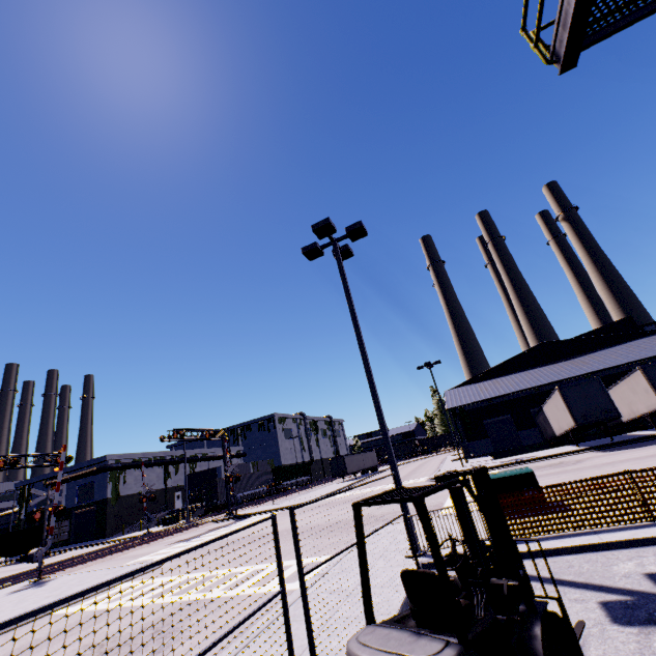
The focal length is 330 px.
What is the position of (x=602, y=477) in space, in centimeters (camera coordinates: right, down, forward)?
(630, 340, 761)

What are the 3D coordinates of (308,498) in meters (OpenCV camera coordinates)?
(-1.98, 17.19, 33.46)

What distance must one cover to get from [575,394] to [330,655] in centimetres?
2477

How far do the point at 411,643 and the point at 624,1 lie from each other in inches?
336

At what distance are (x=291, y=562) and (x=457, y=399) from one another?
1149 inches

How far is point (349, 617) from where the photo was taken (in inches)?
230

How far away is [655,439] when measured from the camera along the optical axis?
21.4 meters

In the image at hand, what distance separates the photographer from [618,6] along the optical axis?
4.94 metres

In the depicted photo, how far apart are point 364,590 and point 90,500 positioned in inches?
2391

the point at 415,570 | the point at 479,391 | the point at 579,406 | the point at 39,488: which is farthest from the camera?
the point at 39,488

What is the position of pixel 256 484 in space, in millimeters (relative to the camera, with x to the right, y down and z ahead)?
(-10464, 22807, 48532)

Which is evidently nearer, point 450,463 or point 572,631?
point 572,631

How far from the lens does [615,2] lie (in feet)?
16.0

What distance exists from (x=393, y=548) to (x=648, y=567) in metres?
5.68

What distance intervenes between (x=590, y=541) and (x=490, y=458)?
28668mm

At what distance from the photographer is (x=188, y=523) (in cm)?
3640

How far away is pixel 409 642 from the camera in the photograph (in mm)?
2720

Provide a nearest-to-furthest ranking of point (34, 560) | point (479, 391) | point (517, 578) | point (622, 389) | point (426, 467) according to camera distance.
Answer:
point (517, 578) → point (34, 560) → point (622, 389) → point (479, 391) → point (426, 467)

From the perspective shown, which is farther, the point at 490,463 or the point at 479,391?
the point at 479,391

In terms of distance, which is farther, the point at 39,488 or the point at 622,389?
the point at 39,488

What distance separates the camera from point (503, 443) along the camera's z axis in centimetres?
3718

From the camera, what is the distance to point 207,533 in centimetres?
2609

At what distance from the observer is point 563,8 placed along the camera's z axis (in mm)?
4780
